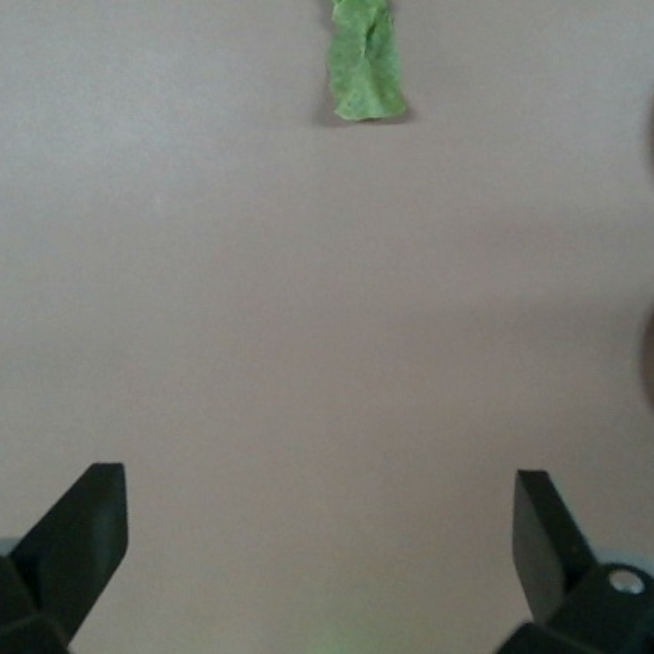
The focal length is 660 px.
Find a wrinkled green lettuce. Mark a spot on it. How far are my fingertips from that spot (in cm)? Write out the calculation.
Where the fingertips would meet: pixel (321, 502), depth: about 16.4 cm
Wrinkled green lettuce: pixel (363, 57), depth: about 56.8 cm
Forward = object depth - fingertip depth = 56.8 - 16.4 = 40.4 cm
Right of the fingertips: about 1.1 cm
Down from the fingertips: about -23.1 cm
Straight-line distance = sqrt(forward^2 + right^2 + down^2) = sqrt(40.4^2 + 1.1^2 + (-23.1)^2) = 46.6 cm
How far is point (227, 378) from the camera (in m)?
0.64
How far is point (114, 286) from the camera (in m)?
0.62
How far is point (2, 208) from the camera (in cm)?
61.2
